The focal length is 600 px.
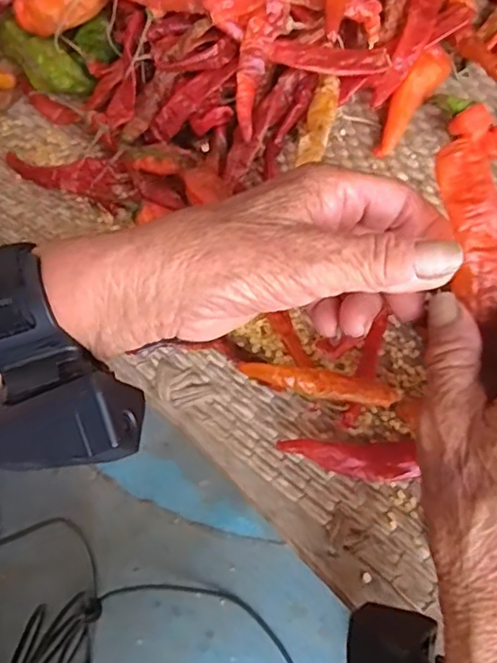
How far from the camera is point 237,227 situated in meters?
0.215

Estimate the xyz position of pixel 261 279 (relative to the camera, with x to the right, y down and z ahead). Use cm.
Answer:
(0.5, -1.9, 21.2)

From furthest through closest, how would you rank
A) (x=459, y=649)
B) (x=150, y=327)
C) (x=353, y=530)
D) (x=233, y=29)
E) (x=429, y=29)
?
(x=429, y=29) > (x=233, y=29) > (x=353, y=530) > (x=150, y=327) > (x=459, y=649)

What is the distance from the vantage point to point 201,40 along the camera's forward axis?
1.140 feet

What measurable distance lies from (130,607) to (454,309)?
57.2 cm

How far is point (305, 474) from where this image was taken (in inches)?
12.28

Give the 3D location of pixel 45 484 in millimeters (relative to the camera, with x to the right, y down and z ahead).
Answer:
(-234, 175, 703)

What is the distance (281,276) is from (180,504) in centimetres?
54.5

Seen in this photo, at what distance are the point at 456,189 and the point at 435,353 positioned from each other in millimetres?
65

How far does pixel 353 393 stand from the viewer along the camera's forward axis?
0.311 metres

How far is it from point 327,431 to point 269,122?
0.607ft

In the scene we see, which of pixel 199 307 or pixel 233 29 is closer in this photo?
pixel 199 307

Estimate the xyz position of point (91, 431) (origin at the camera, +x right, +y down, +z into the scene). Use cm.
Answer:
(-6.0, 3.8, 23.0)

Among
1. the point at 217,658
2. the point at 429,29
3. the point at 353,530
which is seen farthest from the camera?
the point at 217,658

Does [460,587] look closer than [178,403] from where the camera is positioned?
Yes

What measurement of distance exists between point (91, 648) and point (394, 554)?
48.4 centimetres

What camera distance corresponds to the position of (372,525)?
305mm

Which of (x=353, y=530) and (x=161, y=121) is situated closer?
(x=353, y=530)

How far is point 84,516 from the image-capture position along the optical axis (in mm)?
694

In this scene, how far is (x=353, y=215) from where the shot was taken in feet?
0.787

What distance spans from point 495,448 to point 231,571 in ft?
1.744

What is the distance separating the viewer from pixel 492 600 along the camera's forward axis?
19.4 cm

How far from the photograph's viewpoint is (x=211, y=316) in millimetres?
229
